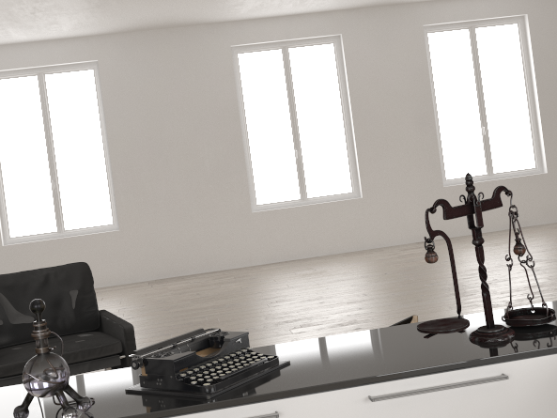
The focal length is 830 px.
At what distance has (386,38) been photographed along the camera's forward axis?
13.2m

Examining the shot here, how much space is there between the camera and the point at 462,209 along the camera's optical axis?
2.40m

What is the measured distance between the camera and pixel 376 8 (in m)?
13.2

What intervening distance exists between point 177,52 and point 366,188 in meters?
3.66

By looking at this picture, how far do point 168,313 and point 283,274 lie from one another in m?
2.47

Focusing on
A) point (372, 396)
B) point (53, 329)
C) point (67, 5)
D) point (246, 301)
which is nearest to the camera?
point (372, 396)

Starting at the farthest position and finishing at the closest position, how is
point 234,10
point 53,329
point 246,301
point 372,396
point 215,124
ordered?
point 215,124, point 234,10, point 246,301, point 53,329, point 372,396

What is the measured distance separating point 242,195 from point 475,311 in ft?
20.3

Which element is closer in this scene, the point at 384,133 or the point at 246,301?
the point at 246,301

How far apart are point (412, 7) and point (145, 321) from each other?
7126 mm

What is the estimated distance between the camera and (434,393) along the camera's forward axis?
7.24 ft

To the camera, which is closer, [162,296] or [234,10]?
[162,296]

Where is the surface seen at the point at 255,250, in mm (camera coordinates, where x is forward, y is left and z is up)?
(12995, 353, -641)

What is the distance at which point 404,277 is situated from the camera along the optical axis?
9.79 m

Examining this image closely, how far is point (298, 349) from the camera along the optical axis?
103 inches

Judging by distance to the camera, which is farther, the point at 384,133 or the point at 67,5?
the point at 384,133

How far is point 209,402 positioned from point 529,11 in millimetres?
12723

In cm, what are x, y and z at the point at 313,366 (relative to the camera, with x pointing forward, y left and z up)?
(236, -10, -44)

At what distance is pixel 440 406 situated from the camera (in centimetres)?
221

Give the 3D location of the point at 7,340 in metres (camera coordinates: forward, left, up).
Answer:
(5.65, 1.84, -0.89)

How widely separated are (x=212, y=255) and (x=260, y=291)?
2.91 metres

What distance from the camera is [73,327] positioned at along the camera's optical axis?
19.1ft

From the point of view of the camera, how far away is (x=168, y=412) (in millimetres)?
2110
